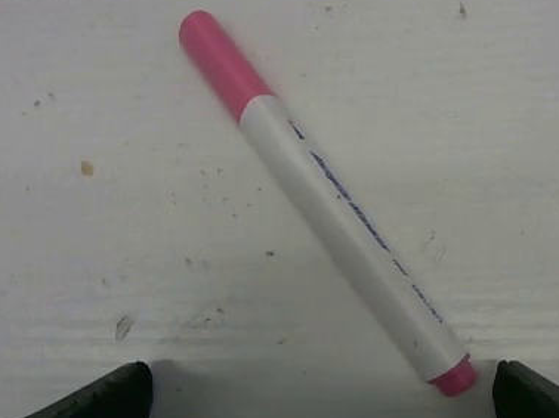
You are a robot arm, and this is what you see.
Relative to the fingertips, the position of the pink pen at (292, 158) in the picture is higher.
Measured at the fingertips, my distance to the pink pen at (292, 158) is 0.057 m.
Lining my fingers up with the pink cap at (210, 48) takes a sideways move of 0.033 m left.
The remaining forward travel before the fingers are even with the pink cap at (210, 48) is 0.070 m.
